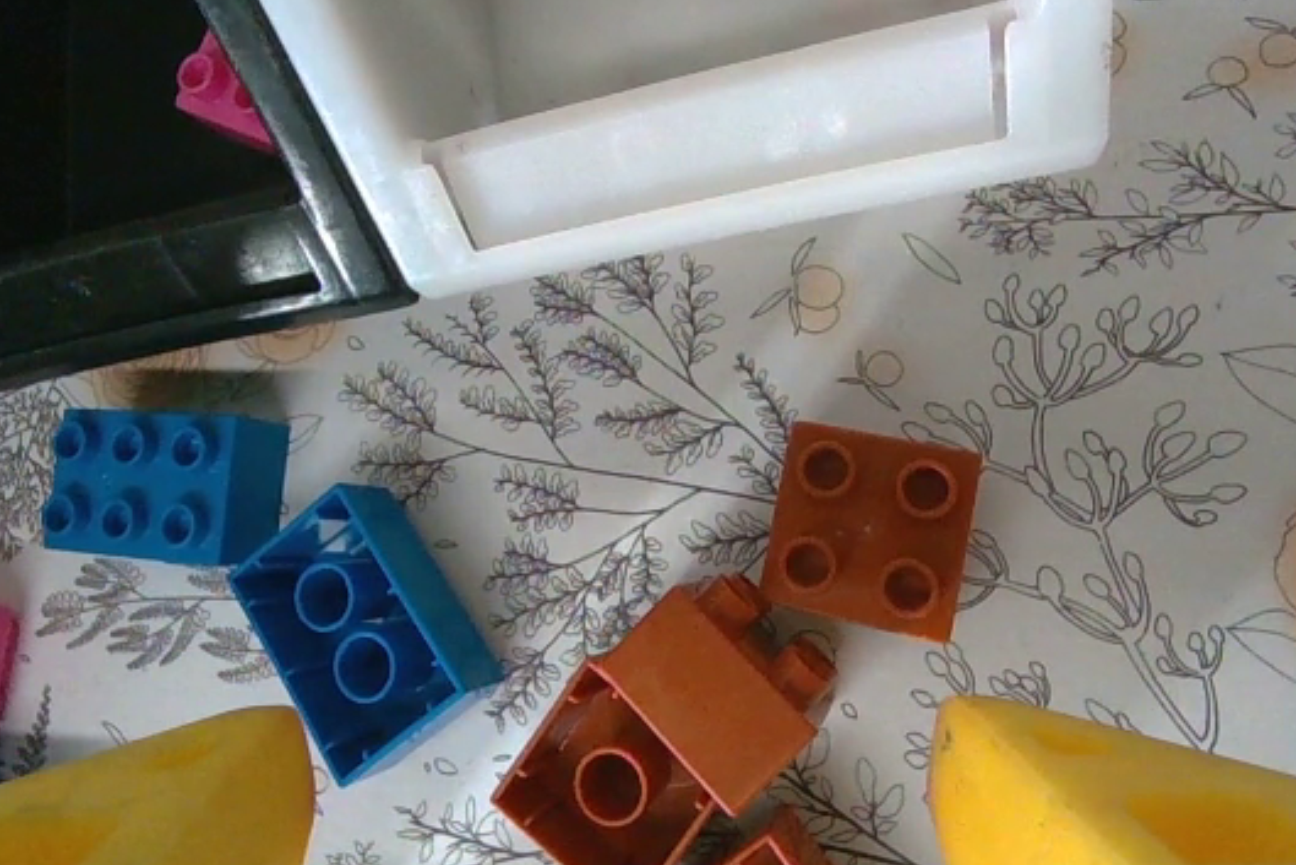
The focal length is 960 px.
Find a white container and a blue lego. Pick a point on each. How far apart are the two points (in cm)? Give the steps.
White container: pixel (459, 18), depth ≈ 19.5 cm
Blue lego: pixel (175, 486), depth ≈ 20.2 cm
Difference across the image ≈ 11.4 cm
Depth difference = 20.2 - 19.5 = 0.7 cm
Distance = sqrt(difference across the image^2 + depth difference^2) = sqrt(11.4^2 + 0.7^2) = 11.4 cm
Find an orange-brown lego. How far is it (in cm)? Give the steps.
Position in the image: (873, 523)
Opposite edges: (774, 513), (967, 548)
Apparent size = sqrt((967 - 774)^2 + (548 - 513)^2) = 196 px
True size ≈ 3.1 cm
Depth = focal length * true size / apparent size = 960 * 3.1 / 196 = 15.2 cm
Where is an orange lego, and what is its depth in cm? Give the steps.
Position in the image: (677, 724)
Opposite edges: (590, 662), (738, 809)
Apparent size = sqrt((738 - 590)^2 + (809 - 662)^2) = 209 px
True size ≈ 3.3 cm
Depth = focal length * true size / apparent size = 960 * 3.3 / 209 = 15.2 cm
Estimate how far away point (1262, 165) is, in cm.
16.6
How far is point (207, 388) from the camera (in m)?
0.227
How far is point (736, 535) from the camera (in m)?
0.184
